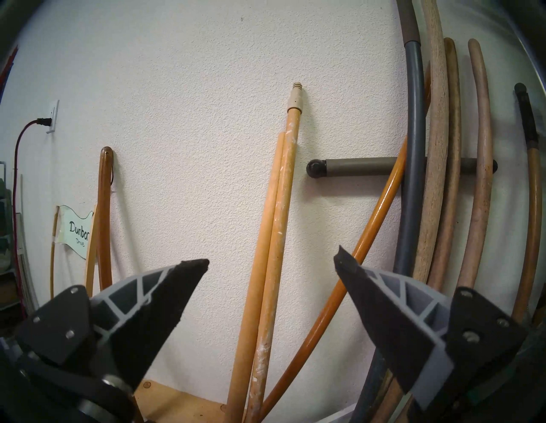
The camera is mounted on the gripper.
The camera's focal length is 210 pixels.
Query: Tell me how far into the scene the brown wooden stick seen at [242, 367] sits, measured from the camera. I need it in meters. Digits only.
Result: 0.294
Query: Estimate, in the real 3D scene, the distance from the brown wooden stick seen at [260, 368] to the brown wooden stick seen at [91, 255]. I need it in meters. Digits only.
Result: 0.502
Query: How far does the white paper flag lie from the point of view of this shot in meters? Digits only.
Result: 0.564
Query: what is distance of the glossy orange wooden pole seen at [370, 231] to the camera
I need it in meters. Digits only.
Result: 0.340
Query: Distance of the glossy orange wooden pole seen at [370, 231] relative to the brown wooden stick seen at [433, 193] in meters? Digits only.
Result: 0.115
